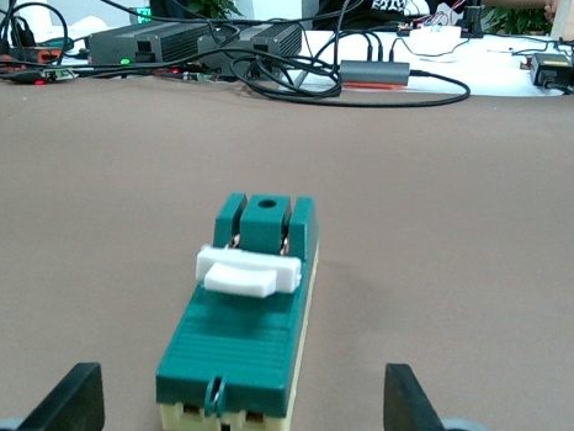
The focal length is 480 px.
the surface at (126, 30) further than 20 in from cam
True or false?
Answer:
True
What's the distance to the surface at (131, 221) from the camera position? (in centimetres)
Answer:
30.7 cm
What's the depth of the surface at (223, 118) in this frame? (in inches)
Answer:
19.8 in
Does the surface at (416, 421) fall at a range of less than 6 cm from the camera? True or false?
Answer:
False
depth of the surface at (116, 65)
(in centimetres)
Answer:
67.1 cm
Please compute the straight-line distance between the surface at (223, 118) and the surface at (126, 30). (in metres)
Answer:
0.382 m
